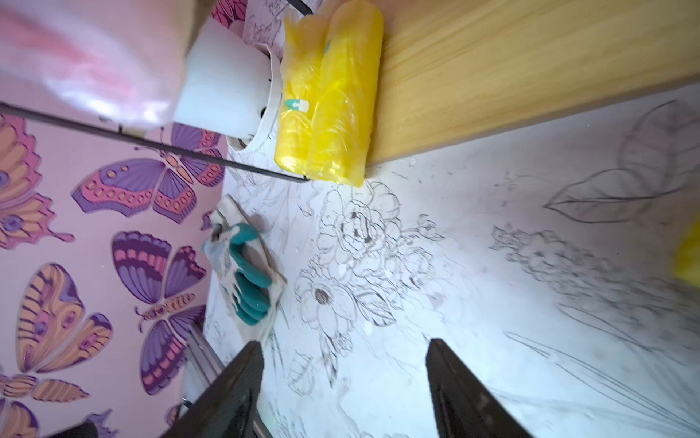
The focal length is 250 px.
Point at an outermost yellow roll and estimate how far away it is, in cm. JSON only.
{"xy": [343, 114], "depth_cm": 19.1}
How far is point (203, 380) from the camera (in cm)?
47.0
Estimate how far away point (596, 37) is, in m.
0.129
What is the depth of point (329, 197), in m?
0.274
